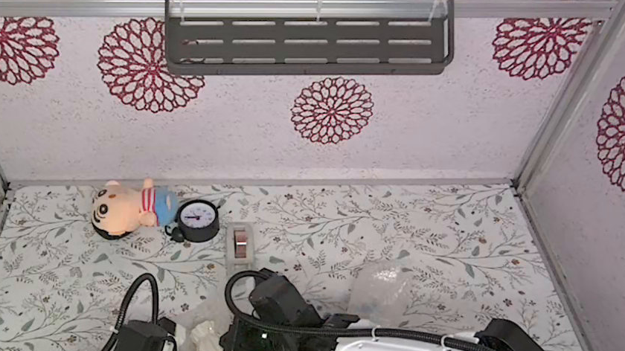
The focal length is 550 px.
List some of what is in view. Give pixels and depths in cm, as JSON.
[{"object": "black alarm clock", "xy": [196, 220], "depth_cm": 113.7}, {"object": "plush boy doll", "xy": [117, 211], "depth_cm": 108.3}]
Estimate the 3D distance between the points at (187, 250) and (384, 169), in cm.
49.4
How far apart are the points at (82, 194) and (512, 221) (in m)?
0.932
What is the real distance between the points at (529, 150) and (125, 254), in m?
0.900
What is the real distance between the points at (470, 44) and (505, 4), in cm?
10.4
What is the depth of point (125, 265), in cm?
110.6
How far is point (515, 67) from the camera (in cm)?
107.2
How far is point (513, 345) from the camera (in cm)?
52.2
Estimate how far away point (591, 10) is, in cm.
95.2
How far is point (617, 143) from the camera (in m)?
0.987
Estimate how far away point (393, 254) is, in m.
1.123
